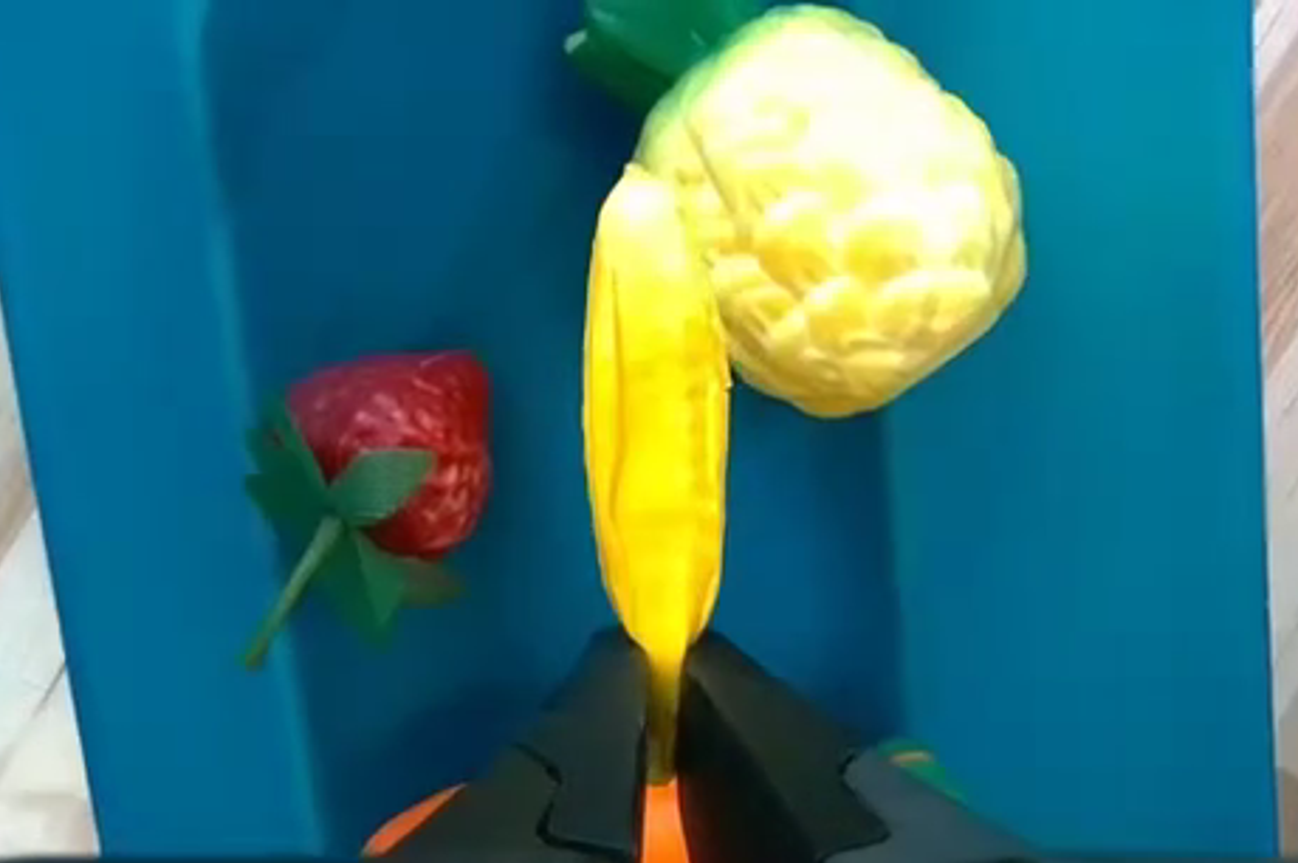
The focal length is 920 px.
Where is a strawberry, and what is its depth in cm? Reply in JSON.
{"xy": [368, 447], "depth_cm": 11.8}
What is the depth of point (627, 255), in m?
0.093
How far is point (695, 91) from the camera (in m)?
0.109
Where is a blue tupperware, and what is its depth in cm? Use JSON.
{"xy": [297, 179], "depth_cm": 14.1}
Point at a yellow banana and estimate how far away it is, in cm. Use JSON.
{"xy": [656, 348], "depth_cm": 9.3}
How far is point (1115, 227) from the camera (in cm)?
11.2
